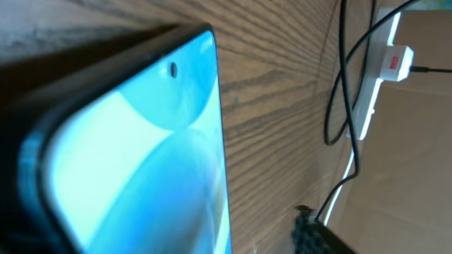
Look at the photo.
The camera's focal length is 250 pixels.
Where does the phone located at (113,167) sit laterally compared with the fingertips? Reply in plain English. For the fingers to line up with the phone located at (113,167), the hand should shift 0.9 inches to the left.
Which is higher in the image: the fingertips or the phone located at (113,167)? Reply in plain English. In the image, the phone located at (113,167) appears higher than the fingertips.
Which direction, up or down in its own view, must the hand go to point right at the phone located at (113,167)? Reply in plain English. Seen from the hand camera, aiming at the phone located at (113,167) calls for a shift up.
